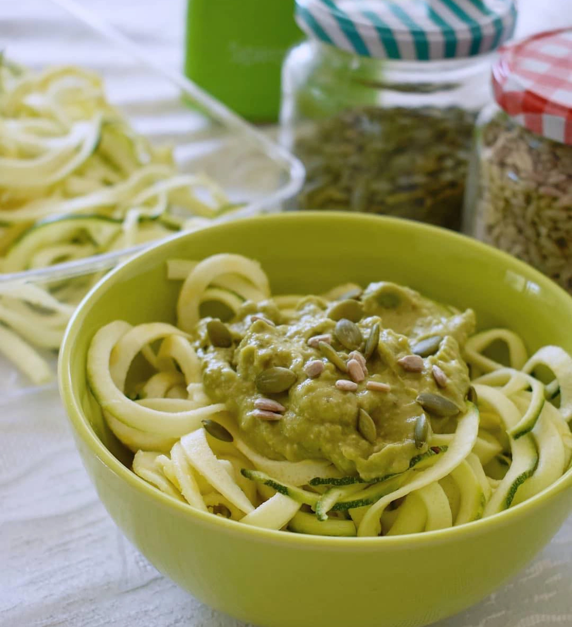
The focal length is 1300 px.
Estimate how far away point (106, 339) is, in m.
0.381
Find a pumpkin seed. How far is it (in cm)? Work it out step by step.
Pixel: (437, 404)
Edges: (417, 397), (458, 412)
Size in pixels = √((458 - 417)² + (412 - 397)²) = 44 px
Physical size ≈ 1.2 cm
Depth = focal length · physical size / size in pixels = 1300 · 1.2 / 44 = 35.5 cm
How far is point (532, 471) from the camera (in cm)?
35.4
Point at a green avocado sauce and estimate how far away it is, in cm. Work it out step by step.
Pixel: (319, 395)
Edges: (204, 387), (466, 368)
Size in pixels = √((466 - 204)² + (387 - 368)²) = 263 px
Physical size ≈ 7.3 cm
Depth = focal length · physical size / size in pixels = 1300 · 7.3 / 263 = 36.1 cm
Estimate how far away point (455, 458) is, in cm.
34.9
